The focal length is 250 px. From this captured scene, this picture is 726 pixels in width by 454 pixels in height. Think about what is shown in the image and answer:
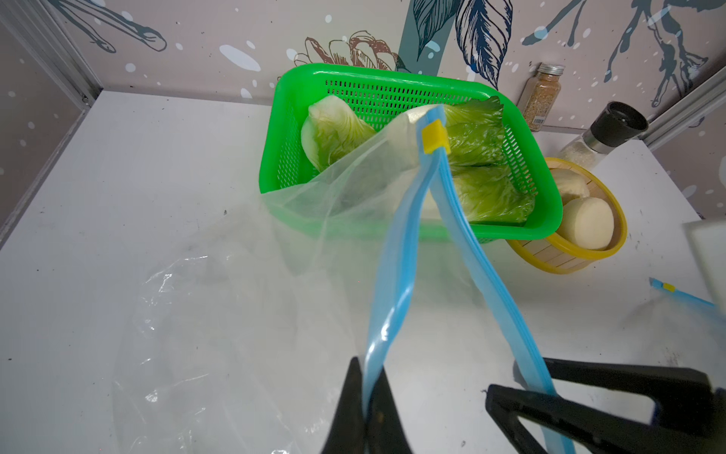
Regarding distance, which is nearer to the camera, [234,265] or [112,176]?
[234,265]

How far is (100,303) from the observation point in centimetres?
28.5

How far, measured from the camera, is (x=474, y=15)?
429mm

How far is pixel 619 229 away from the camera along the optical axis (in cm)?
36.7

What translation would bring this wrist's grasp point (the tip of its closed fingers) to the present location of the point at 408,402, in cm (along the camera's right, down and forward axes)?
(5.2, 13.9, 18.9)

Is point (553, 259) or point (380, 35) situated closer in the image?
point (553, 259)

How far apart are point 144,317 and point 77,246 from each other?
12.7 cm

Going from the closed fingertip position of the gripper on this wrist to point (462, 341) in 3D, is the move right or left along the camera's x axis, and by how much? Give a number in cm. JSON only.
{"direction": "right", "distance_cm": 12.8}

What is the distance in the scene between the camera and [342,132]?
0.33 m

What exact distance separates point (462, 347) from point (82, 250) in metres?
0.48

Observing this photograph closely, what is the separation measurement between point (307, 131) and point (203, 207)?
17.7 cm

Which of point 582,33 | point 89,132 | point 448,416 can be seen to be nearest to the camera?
point 448,416

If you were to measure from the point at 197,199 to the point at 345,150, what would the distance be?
22.4cm

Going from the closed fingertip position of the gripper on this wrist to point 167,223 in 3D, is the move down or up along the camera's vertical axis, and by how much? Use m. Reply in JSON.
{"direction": "up", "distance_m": 0.049}

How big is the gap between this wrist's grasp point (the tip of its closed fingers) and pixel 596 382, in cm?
13.5

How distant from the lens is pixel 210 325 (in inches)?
11.46

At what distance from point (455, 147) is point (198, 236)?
0.37 metres

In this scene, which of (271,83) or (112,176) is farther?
(271,83)

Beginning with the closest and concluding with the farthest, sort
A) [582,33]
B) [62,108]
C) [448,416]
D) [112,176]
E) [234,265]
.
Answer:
[448,416] → [234,265] → [112,176] → [62,108] → [582,33]

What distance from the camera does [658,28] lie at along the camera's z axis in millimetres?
468

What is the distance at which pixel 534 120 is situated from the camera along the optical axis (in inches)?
20.75

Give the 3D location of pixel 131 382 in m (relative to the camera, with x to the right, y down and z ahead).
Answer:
(-0.233, 0.152, 0.258)

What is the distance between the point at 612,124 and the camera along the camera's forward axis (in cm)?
38.9

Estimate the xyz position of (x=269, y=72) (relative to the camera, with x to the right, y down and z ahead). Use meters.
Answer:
(-0.169, -0.258, 0.470)

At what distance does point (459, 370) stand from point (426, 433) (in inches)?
2.89

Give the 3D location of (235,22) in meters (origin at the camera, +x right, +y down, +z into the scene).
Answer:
(-0.201, -0.298, 0.407)

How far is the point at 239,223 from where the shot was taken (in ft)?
1.16
